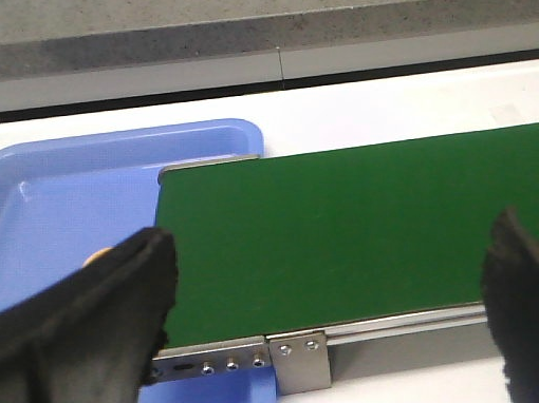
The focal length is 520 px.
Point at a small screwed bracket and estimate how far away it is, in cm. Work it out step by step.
Position in the image: (299, 357)
Edges: (274, 366), (328, 357)
Size in pixels = √((328 − 274)² + (366 − 357)²) = 55 px
True size ≈ 3.3 cm
Distance = focal length × true size / size in pixels = 520 × 3.3 / 55 = 31.2 cm
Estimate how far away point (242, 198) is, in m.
0.381
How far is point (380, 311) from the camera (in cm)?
30.9
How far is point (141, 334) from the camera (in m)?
0.095
